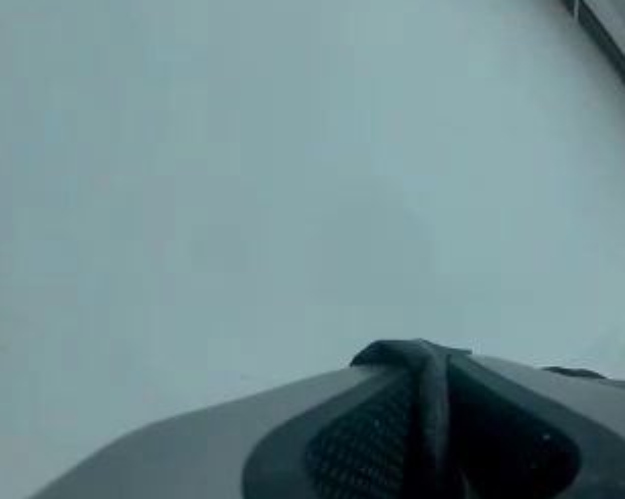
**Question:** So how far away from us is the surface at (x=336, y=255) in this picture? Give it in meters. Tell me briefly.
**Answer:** The range from the camera to the surface at (x=336, y=255) is 0.486 meters.

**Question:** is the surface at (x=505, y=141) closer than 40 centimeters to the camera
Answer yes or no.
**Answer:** no

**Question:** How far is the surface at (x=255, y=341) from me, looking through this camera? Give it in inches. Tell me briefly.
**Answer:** The surface at (x=255, y=341) lies at roughly 17.5 inches from the camera.

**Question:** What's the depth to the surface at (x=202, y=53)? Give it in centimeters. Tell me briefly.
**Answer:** Along the camera's viewing axis, the surface at (x=202, y=53) is 44.5 centimeters out.

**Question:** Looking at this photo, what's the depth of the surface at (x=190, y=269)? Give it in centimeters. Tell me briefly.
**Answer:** From the viewpoint of this photo, the surface at (x=190, y=269) is 43.0 centimeters away.

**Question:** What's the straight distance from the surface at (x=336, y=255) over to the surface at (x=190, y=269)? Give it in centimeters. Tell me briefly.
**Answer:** The surface at (x=336, y=255) and the surface at (x=190, y=269) are 20.7 centimeters apart.

